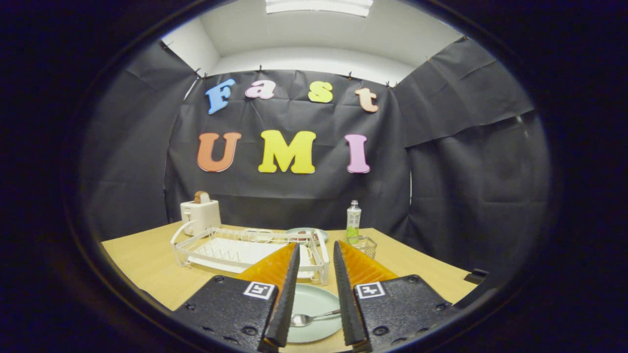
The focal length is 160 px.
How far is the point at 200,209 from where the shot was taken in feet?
1.66

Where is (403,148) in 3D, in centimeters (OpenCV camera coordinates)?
(64.3, -28.2, 105.8)

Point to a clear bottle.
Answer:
[353,220]

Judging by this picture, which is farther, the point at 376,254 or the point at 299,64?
the point at 299,64

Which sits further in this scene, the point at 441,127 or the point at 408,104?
the point at 408,104

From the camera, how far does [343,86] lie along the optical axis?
1054 mm

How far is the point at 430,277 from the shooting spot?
0.24 metres

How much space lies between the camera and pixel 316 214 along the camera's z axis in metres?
0.94

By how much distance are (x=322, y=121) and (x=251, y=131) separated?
0.48 meters

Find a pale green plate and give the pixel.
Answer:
(314, 304)

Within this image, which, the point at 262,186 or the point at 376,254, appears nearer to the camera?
the point at 376,254

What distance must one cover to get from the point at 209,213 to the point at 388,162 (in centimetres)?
114.1

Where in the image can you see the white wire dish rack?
(230, 250)

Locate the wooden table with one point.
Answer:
(142, 260)

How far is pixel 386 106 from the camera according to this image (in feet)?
3.54

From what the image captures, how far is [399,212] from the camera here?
1.00 metres

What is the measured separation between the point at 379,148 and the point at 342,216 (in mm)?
601

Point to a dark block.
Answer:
(476,275)

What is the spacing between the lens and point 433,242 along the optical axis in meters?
0.72

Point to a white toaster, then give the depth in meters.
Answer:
(200,213), 0.498 meters

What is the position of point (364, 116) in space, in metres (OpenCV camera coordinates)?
(0.343, -0.548, 1.062)

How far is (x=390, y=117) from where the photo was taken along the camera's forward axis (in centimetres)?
108.8

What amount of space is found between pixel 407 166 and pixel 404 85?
82.4 centimetres
